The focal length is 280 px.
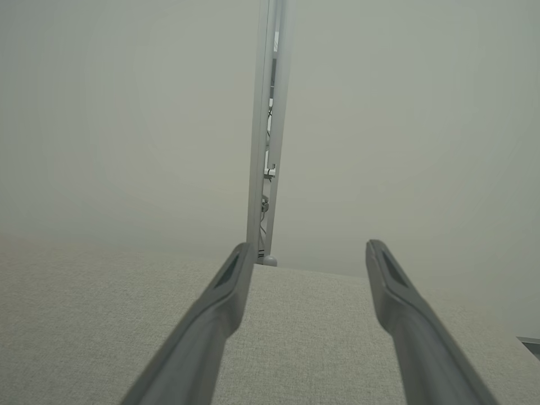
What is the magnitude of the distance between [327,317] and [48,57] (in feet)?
2.747

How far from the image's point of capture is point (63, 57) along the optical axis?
681 mm

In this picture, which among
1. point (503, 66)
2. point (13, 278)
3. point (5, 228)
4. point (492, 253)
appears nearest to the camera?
point (13, 278)

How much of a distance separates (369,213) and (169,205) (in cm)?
52.7

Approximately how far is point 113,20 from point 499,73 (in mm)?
878

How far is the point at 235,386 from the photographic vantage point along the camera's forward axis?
0.243 meters

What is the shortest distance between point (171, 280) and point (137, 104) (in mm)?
487

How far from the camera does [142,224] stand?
2.583 ft

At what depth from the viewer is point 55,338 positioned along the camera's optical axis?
0.939ft

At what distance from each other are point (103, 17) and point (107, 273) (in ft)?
1.915

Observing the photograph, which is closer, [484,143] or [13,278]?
[13,278]

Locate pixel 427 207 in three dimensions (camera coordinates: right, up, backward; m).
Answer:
(0.404, -0.014, -0.666)

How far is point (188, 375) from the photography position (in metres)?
0.063

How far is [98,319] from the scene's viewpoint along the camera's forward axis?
1.033 feet

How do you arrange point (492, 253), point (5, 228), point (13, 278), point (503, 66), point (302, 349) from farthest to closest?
1. point (5, 228)
2. point (492, 253)
3. point (503, 66)
4. point (13, 278)
5. point (302, 349)

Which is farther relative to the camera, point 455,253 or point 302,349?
point 455,253

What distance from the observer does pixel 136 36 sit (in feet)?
2.129

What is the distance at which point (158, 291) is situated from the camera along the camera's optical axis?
0.369 metres

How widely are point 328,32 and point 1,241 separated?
735 mm

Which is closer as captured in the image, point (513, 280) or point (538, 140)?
point (538, 140)

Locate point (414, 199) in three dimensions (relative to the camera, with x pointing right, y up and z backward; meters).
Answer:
(0.367, 0.008, -0.666)

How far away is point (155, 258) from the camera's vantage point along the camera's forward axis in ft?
1.525

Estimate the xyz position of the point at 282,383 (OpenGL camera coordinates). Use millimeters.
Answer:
(11, -163, -247)
